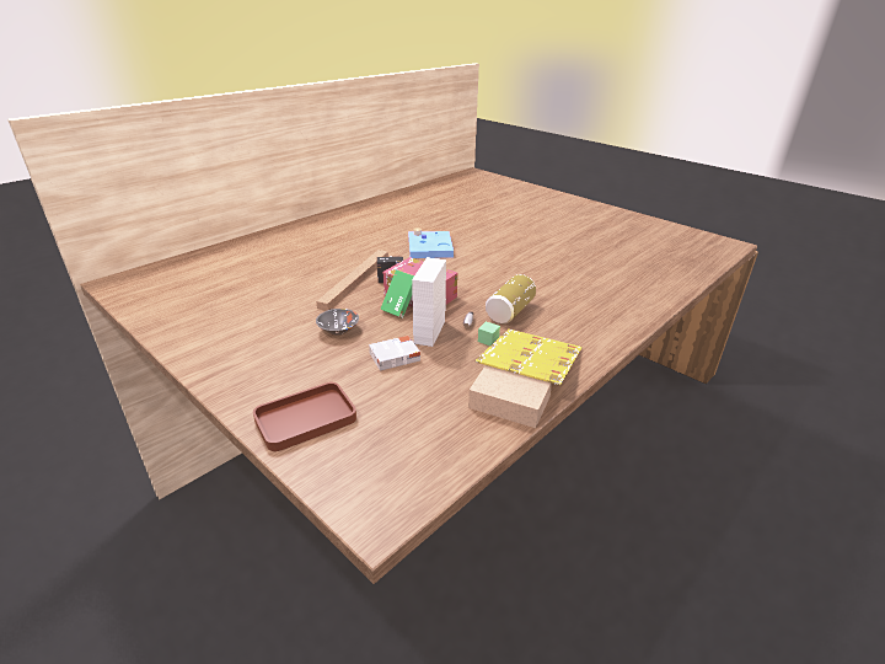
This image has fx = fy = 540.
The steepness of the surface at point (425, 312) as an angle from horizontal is 90°.
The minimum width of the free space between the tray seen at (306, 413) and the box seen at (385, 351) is 90 mm.
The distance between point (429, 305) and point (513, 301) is 193 mm.
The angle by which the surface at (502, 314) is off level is 90°.
